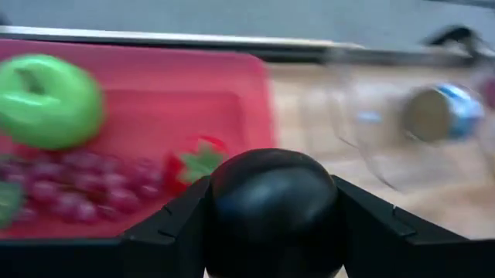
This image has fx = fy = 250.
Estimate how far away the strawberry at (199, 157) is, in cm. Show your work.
Physical size ≈ 6.5 cm
Edges: (165, 180), (222, 142)
Apparent size = √((222 - 165)² + (180 - 142)²) = 69 px
Depth = focal length × physical size / apparent size = 250 × 6.5 / 69 = 23.6 cm
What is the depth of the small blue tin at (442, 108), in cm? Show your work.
Physical size ≈ 7.3 cm
Edges: (440, 84), (445, 139)
Apparent size = √((445 - 440)² + (139 - 84)²) = 55 px
Depth = focal length × physical size / apparent size = 250 × 7.3 / 55 = 33.2 cm
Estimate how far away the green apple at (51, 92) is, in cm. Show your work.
Physical size ≈ 7.7 cm
Edges: (51, 56), (51, 149)
Apparent size = 149 - 56 = 93 px
Depth = focal length × physical size / apparent size = 250 × 7.7 / 93 = 20.7 cm
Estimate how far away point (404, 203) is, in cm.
34.9
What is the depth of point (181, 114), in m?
0.291
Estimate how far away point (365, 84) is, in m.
0.385
